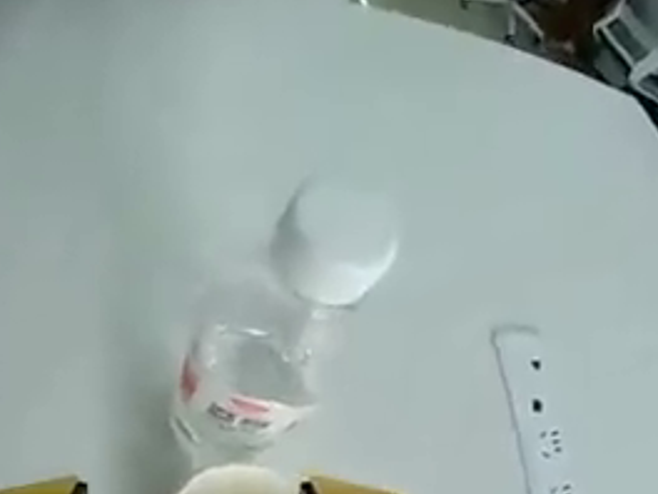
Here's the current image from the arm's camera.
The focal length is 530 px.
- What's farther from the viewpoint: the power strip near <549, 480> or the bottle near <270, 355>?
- The power strip
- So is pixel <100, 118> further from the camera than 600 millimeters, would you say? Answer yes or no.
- No
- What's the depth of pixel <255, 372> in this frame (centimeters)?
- Approximately 16.9 centimeters
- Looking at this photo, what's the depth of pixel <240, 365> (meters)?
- Approximately 0.169 meters
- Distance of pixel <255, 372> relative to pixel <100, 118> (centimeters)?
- Approximately 28.1 centimeters
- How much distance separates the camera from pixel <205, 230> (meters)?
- Approximately 0.338 meters
